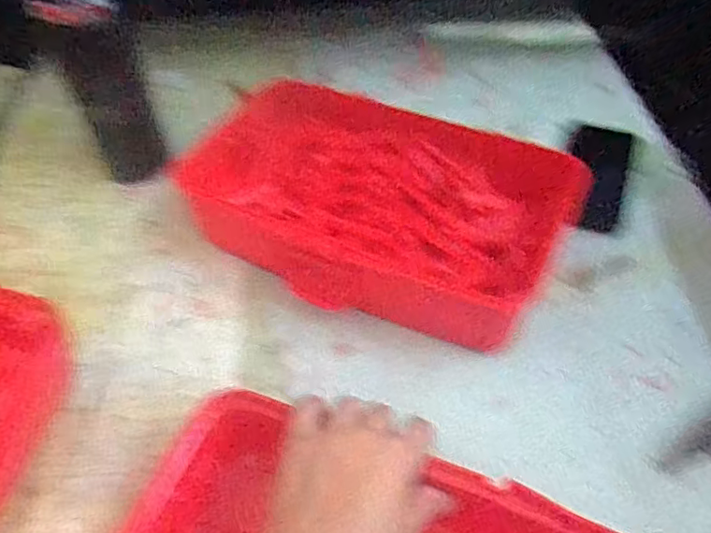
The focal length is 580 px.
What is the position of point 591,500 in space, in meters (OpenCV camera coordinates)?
(0.176, 0.175, 0.437)

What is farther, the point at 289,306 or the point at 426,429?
the point at 289,306

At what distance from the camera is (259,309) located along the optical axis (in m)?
0.548

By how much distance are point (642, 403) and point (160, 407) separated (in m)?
0.397

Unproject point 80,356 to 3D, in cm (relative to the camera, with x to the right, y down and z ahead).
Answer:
(-24.3, 8.0, 51.7)

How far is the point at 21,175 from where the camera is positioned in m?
0.685

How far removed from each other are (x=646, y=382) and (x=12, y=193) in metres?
0.684

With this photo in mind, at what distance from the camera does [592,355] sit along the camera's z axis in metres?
0.506

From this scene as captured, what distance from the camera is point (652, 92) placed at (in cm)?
79.1

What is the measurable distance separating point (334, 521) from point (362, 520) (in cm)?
1.5

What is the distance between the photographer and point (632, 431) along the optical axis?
45.9cm

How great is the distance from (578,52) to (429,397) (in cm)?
58.7

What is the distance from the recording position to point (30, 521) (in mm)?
428

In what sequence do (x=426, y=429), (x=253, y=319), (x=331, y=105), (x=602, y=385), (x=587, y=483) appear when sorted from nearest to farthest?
(x=426, y=429) → (x=587, y=483) → (x=602, y=385) → (x=253, y=319) → (x=331, y=105)

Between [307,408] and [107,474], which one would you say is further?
[107,474]

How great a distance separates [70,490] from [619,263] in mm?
520

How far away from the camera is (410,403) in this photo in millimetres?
494

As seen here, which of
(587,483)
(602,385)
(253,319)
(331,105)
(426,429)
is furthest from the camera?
(331,105)

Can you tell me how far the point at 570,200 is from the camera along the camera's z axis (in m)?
0.544

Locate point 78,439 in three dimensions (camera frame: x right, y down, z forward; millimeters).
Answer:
(-223, 139, 469)

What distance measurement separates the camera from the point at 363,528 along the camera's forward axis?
0.309 m

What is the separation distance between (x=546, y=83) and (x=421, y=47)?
0.611 ft

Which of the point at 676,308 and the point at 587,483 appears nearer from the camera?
the point at 587,483
